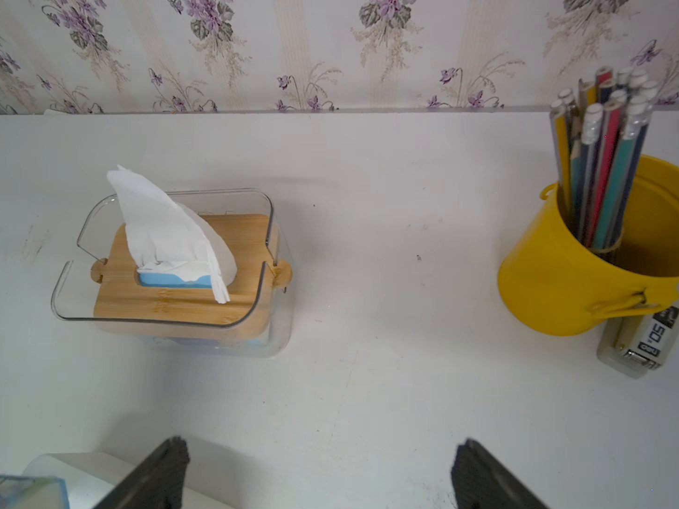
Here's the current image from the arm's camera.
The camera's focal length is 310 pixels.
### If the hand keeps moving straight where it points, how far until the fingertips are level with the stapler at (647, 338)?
It's 0.142 m.

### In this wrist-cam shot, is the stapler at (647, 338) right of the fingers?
yep

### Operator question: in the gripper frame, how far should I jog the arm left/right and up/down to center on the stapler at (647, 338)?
It's 0.264 m right and 0.064 m down in the gripper's frame.

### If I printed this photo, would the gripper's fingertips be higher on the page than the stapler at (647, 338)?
Nope.

